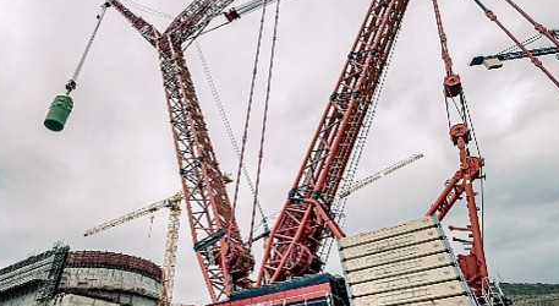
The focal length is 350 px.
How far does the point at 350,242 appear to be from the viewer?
1835 centimetres

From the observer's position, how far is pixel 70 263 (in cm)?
4567

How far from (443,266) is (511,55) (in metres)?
45.4

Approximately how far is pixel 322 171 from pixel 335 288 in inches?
291

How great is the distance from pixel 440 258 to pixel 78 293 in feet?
145

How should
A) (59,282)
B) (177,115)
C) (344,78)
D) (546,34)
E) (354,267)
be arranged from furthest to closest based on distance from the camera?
(59,282) > (177,115) > (344,78) > (354,267) > (546,34)

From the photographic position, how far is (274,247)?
23.1m

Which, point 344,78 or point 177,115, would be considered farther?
point 177,115

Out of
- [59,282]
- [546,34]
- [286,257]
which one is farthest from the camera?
[59,282]

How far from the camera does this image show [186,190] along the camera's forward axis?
95.9 ft

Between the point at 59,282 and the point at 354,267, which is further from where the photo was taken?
the point at 59,282

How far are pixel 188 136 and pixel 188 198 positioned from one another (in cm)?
613

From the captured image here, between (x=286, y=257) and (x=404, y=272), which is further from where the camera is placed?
(x=286, y=257)

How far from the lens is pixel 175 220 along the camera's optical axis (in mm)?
53494

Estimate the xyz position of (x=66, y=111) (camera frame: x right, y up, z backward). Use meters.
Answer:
(-9.41, 1.82, -14.82)

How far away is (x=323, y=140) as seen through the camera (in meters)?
24.8

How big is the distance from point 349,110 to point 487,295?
12851mm

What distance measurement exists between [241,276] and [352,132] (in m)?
13.0

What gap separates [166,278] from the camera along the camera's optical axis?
1828 inches

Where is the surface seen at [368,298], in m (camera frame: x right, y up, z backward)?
(4.06, -6.71, -16.66)

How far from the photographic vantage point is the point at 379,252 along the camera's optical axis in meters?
17.4

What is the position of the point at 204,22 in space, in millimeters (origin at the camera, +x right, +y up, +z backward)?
(-7615, 13076, -35644)

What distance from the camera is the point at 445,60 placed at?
816 inches
